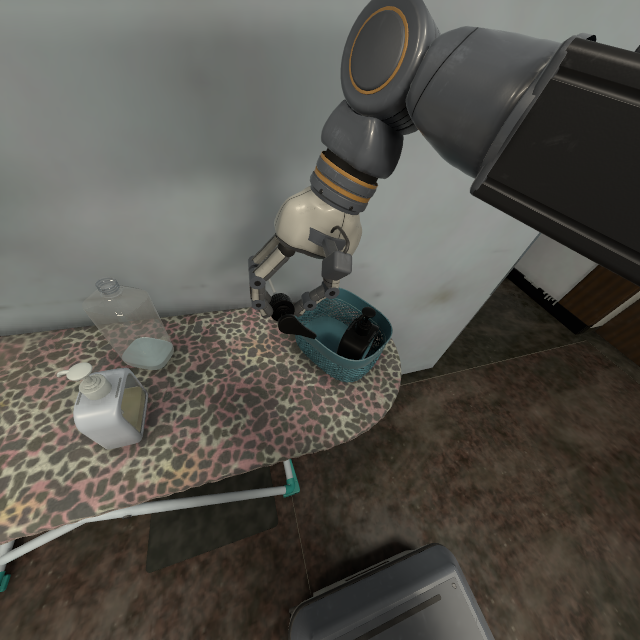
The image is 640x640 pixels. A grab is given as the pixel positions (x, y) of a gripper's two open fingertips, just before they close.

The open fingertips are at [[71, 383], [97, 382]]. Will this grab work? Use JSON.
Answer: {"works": false, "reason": "too_narrow"}

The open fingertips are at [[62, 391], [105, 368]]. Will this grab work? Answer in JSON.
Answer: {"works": true}

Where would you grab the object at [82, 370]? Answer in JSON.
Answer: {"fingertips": [[71, 395], [102, 367]]}

